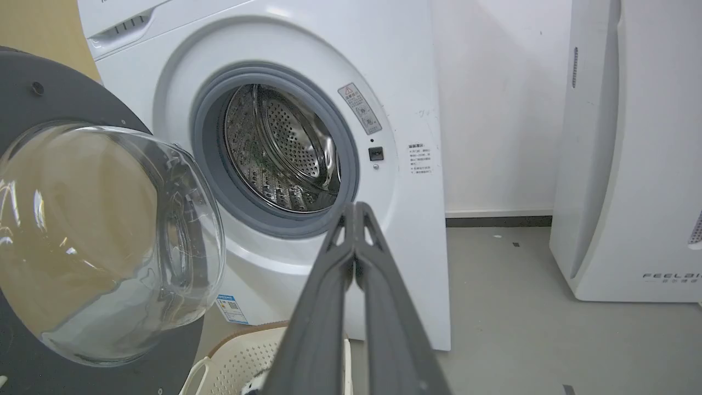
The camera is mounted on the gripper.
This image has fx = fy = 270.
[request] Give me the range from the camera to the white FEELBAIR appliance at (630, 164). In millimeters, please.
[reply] 449 millimetres.
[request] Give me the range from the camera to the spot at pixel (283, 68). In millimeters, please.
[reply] 413 millimetres.
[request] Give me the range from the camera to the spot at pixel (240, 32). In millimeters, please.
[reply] 405 millimetres.
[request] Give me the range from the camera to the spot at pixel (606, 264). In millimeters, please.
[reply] 560 millimetres.
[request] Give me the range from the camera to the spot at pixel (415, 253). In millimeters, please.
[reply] 478 millimetres.
